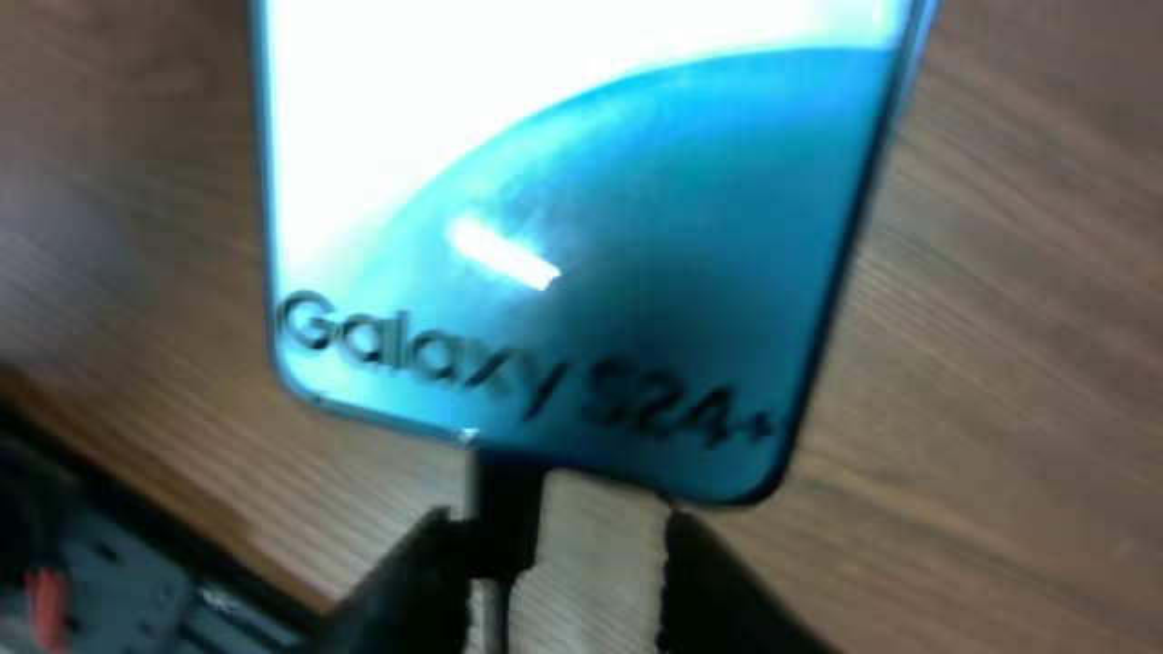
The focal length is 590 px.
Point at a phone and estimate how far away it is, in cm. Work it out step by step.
Position in the image: (567, 173)
Opposite edges: (266, 251), (851, 251)
Size in the image = 851 - 266 = 585 px
Actual size ≈ 7.4 cm
Depth = focal length * actual size / size in the image = 590 * 7.4 / 585 = 7.5 cm
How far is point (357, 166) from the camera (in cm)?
7.3
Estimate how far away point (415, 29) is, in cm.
6.8
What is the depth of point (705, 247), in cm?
6.8
